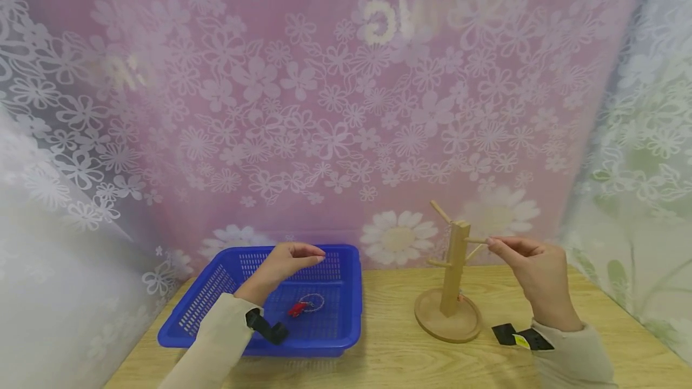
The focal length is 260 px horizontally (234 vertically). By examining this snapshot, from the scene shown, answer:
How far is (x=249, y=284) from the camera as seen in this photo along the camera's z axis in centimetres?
37.8

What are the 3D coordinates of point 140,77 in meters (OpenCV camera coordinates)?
(-0.333, -0.218, 0.435)

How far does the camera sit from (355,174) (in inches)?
20.67

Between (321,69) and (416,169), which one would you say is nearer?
(321,69)

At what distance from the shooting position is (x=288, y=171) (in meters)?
0.529

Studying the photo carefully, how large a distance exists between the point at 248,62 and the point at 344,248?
1.408ft

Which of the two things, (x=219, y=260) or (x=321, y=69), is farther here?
(x=219, y=260)

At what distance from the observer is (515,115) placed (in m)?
0.475

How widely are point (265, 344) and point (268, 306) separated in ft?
0.562

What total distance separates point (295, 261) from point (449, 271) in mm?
279

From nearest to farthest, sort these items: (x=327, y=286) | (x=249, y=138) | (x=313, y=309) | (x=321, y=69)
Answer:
(x=321, y=69) < (x=249, y=138) < (x=313, y=309) < (x=327, y=286)

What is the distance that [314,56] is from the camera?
41.3 cm

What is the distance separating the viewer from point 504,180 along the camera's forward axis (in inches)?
21.27

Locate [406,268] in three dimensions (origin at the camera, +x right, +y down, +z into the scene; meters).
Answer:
(0.176, 0.214, 0.678)

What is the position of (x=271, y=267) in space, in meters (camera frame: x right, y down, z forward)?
(-0.103, 0.123, 0.396)

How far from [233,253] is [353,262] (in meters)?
0.304

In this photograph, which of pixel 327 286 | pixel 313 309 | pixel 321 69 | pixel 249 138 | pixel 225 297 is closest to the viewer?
pixel 225 297

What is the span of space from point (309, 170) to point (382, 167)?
14.5cm

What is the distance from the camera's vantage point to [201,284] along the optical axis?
54.8 centimetres

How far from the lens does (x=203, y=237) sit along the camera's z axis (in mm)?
631

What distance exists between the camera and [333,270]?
633 mm

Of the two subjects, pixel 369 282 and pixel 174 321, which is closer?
pixel 174 321

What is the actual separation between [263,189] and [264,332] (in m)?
0.304
